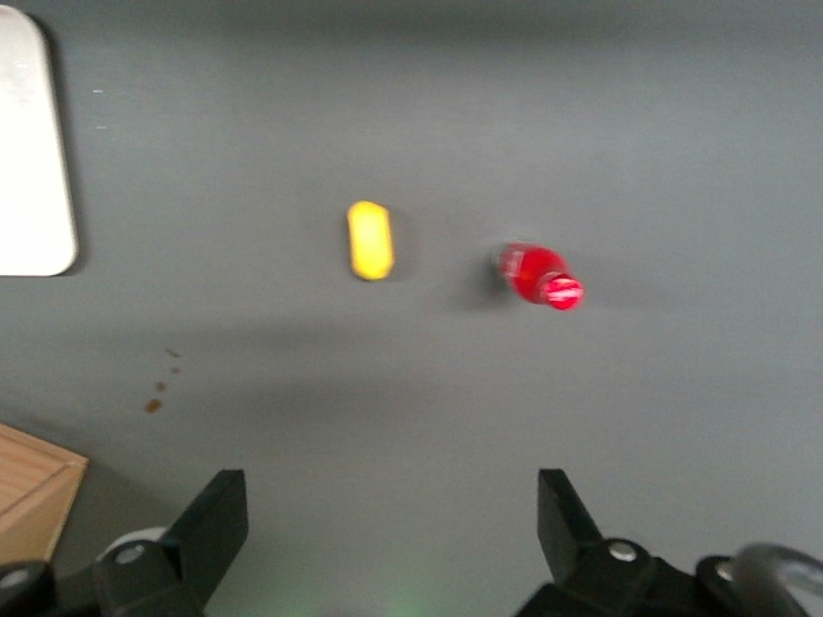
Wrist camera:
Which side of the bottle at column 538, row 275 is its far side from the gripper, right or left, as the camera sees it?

Right

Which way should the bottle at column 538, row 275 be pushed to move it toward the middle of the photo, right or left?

Left

